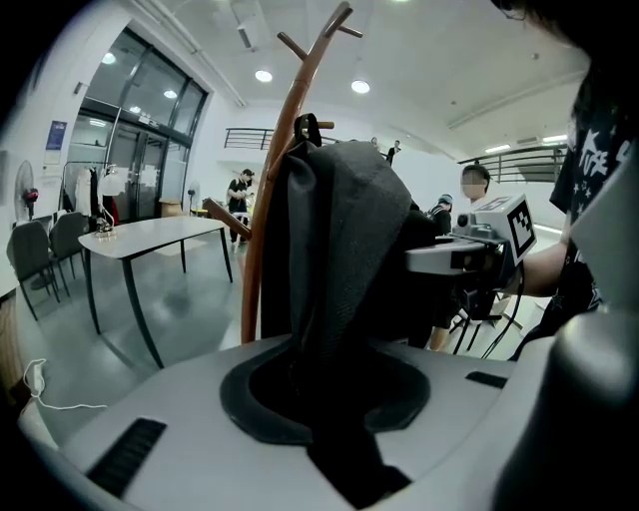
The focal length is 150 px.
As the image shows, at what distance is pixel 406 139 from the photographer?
4.22 metres

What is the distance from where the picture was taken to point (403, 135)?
13.738 ft

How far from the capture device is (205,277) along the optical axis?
1604 millimetres

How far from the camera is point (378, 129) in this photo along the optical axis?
13.771 feet

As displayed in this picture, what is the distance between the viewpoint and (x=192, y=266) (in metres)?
1.75

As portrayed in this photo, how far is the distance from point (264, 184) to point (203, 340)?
1243mm

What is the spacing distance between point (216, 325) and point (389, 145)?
21.406 ft

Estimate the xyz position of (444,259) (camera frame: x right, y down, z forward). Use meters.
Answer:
(0.123, 0.004, 0.123)

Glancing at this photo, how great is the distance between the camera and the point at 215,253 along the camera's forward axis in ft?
7.88

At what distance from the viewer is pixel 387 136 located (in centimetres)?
426.9

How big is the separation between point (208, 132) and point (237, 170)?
1.62m

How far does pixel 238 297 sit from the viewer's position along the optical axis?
4.778 ft

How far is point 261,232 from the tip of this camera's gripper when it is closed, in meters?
0.19

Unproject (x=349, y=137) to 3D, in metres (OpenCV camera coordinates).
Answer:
(1.041, -4.027, 4.292)

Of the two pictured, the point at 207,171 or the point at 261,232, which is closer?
the point at 261,232

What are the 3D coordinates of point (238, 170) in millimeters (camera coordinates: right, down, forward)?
(-2798, -2954, 4426)

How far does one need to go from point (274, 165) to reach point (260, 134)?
590.8 cm

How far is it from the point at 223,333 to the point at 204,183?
5.18 meters

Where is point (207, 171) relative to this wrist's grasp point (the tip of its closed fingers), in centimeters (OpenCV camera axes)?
(-370.1, -284.2, 379.4)

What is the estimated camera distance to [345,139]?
4310 millimetres

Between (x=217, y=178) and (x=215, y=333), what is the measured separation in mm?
5614
